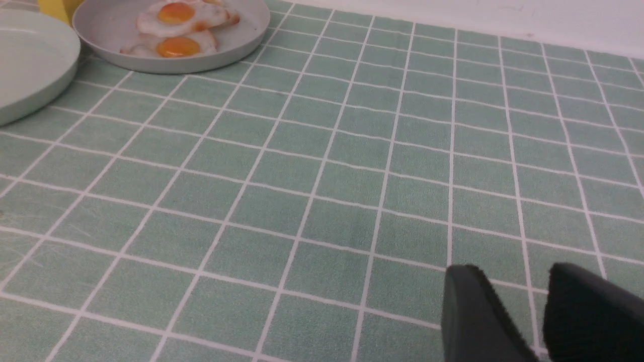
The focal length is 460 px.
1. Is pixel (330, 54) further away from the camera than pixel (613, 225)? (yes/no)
yes
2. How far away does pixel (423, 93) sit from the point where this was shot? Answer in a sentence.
By my estimate, pixel (423, 93) is 43.0 cm from the camera.
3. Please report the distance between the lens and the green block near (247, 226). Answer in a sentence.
This image doesn't seem to have a green block in it.
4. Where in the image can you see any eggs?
(176, 20)
